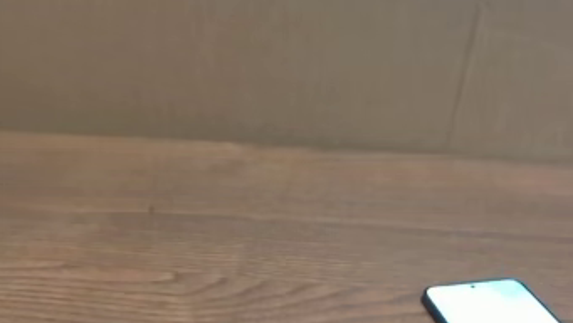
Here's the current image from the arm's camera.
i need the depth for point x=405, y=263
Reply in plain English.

Point x=405, y=263 sits about 427 millimetres away.

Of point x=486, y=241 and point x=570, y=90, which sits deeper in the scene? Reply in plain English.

Point x=570, y=90 is further away.

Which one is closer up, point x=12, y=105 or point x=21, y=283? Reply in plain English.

I'd say point x=21, y=283.

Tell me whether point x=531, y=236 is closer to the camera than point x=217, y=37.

Yes

